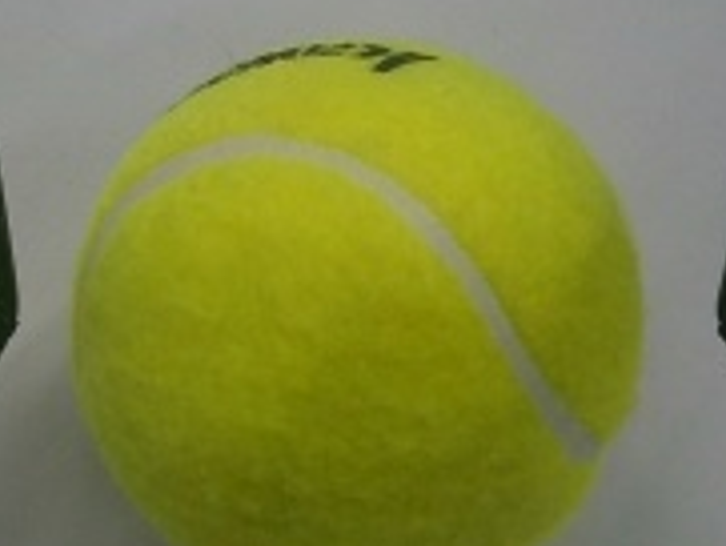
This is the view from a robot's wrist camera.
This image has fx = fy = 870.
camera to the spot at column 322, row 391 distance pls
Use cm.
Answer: 7.9cm from the camera.
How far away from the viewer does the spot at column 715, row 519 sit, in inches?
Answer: The camera is 5.8in from the spot at column 715, row 519.
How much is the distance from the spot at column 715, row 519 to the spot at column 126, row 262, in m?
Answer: Around 0.111m.
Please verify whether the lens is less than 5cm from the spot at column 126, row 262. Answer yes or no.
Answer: no
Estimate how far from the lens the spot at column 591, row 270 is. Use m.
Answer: Close to 0.087m.
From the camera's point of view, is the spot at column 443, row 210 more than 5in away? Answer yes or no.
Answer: no
